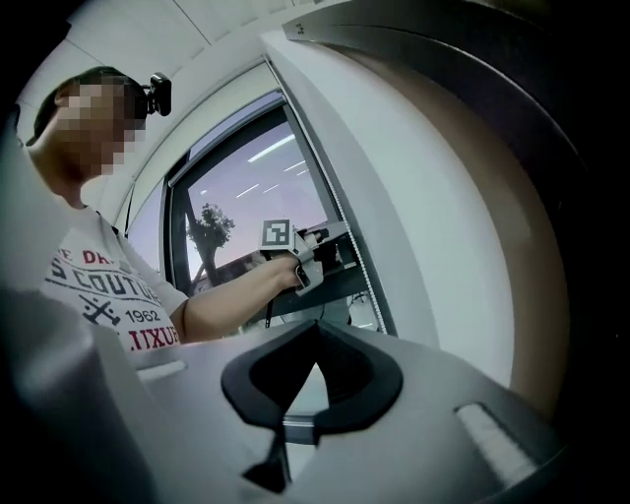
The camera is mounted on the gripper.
What depth does the camera see the spot at pixel 341,218 at?
[A] 128 millimeters
[B] 224 millimeters
[C] 695 millimeters
[D] 395 millimeters
D
Estimate the distance that separates the spot at pixel 232,303 and the spot at pixel 221,127.
[A] 5536 millimeters
[B] 2954 millimeters
[C] 841 millimeters
[D] 1576 millimeters
C
How far does the spot at pixel 216,238 lie from the point of view of this shot?
[A] 295 millimeters
[B] 1077 millimeters
[C] 564 millimeters
C
Please tell me the depth of the spot at pixel 230,191 as seen from the camera.
[A] 569 millimeters
[B] 1210 millimeters
A
